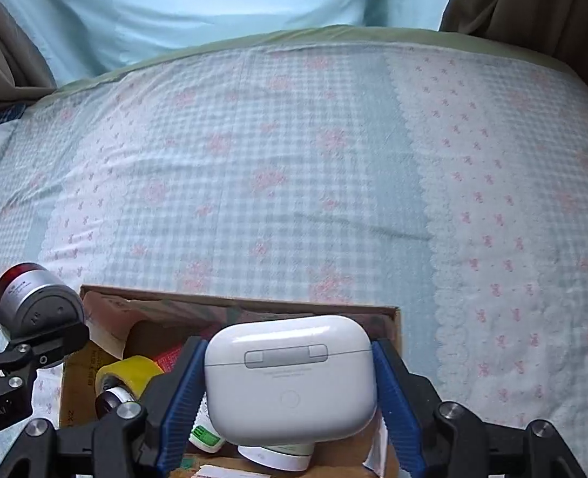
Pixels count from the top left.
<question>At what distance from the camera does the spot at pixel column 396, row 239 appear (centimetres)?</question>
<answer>Approximately 37.5cm.</answer>
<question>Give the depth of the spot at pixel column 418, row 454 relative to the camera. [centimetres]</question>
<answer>Approximately 6.1cm.</answer>
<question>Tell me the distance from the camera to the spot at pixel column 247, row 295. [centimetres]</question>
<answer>Approximately 37.1cm.</answer>
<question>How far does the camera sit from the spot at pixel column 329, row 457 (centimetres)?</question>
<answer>Approximately 27.3cm.</answer>
